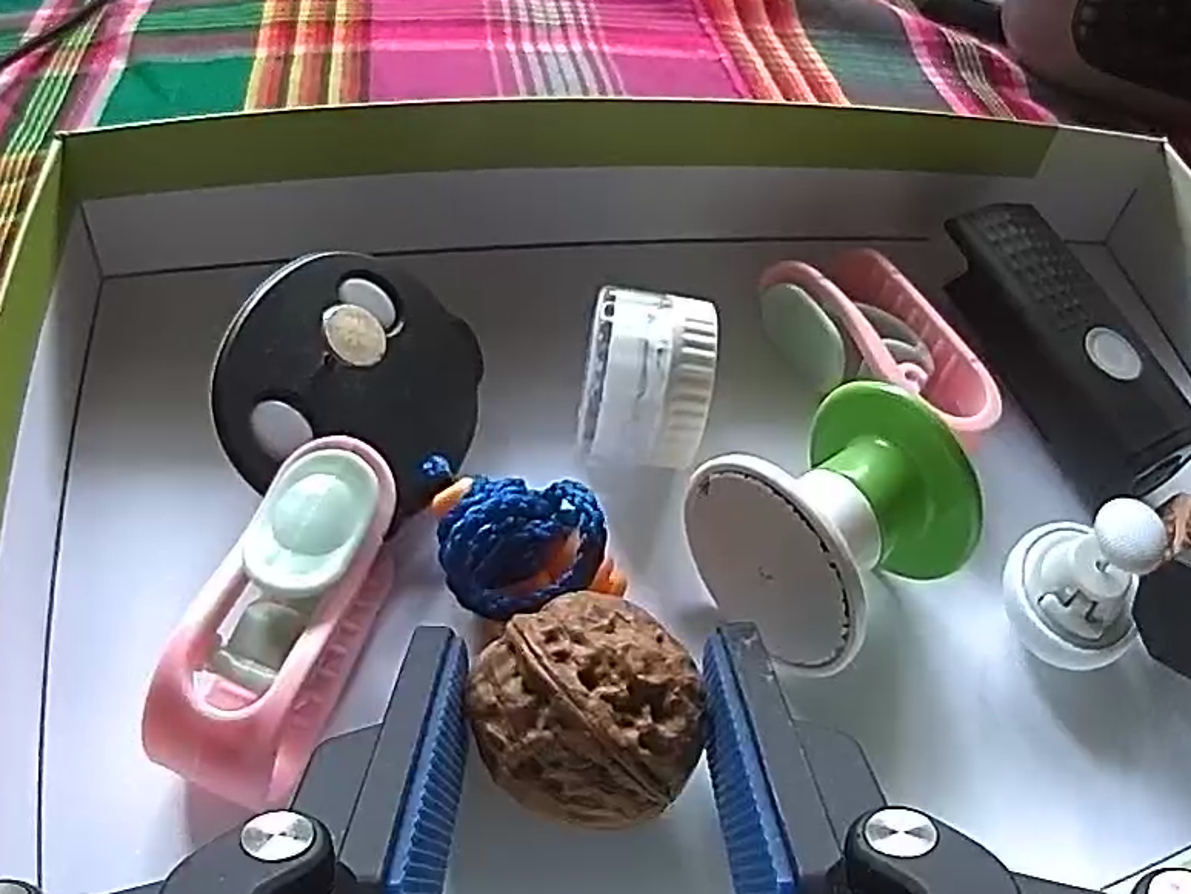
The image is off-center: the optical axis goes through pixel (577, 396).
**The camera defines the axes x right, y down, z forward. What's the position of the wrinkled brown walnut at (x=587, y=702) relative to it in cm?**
(0.0, 3.3, 10.5)

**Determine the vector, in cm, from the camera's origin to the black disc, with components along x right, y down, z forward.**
(-2.6, -0.1, 13.8)

